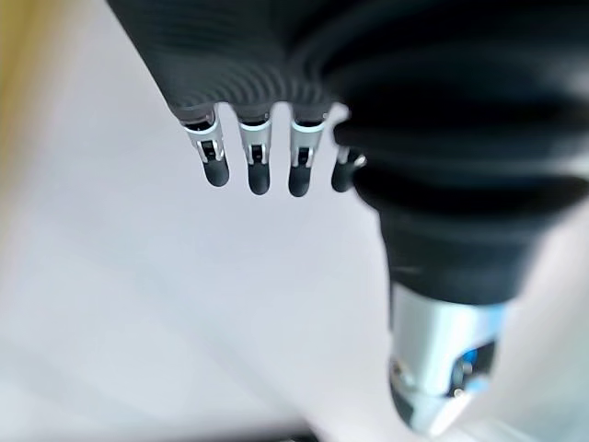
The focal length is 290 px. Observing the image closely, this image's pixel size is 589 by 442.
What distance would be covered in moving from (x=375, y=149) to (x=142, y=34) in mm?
58

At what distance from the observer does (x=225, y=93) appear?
0.08 m

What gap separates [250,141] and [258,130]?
0.01m

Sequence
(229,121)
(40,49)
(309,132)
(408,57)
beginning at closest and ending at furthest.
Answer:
1. (408,57)
2. (309,132)
3. (40,49)
4. (229,121)

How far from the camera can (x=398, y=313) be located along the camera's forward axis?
0.08 m

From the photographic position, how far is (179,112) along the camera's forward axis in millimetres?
126

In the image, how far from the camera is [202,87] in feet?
0.26

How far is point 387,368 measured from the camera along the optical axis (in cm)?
45.4

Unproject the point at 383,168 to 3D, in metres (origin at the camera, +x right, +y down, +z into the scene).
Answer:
(0.019, -0.016, 0.067)

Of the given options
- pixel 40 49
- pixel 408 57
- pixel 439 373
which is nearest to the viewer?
pixel 408 57

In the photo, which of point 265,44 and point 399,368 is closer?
point 265,44

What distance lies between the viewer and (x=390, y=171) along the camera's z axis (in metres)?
0.07

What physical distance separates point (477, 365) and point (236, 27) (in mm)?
109

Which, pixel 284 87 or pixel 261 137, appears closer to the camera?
pixel 284 87

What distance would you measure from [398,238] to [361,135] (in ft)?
0.08

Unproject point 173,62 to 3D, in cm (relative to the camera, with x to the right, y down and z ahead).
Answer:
(-3.2, -4.4, 7.1)

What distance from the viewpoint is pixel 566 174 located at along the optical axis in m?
0.05

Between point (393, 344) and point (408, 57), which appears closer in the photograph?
point (408, 57)

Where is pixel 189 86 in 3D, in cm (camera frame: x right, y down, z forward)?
(-3.1, -4.3, 8.1)

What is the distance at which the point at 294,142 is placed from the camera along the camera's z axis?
0.546ft

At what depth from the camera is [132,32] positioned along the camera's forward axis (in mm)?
63

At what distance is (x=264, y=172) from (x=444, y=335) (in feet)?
0.57

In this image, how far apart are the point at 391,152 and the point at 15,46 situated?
230 mm
